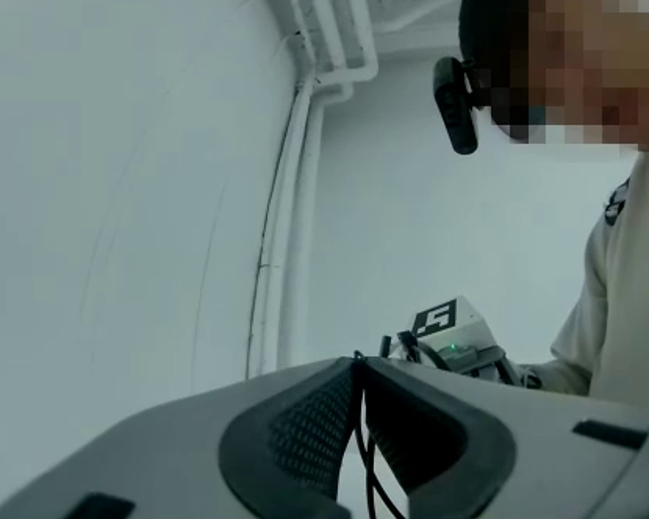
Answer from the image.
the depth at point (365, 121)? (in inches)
50.3
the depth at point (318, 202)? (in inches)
46.6
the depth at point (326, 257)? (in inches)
42.8
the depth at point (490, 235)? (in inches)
35.9
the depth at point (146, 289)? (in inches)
18.7
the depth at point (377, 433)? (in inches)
3.6
